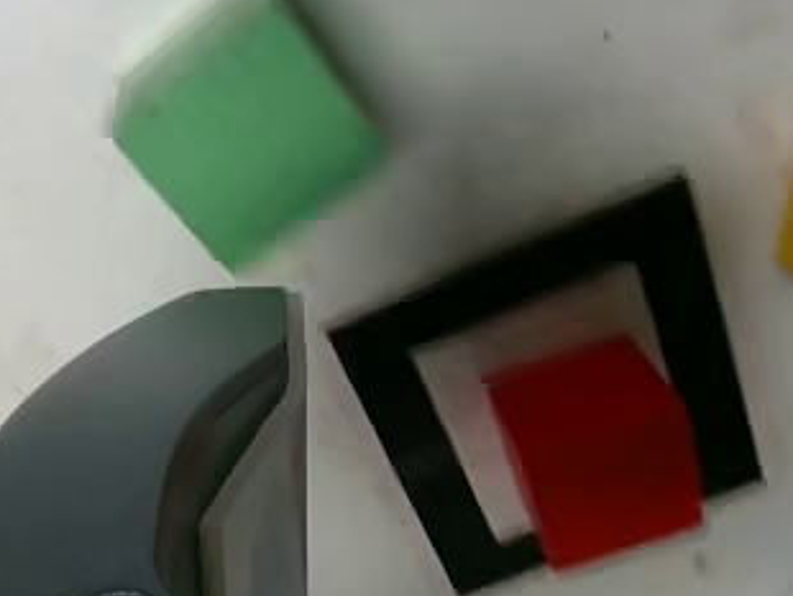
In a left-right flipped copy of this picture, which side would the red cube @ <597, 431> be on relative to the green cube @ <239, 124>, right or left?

left

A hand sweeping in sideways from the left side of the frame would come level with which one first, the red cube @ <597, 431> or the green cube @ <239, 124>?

the green cube

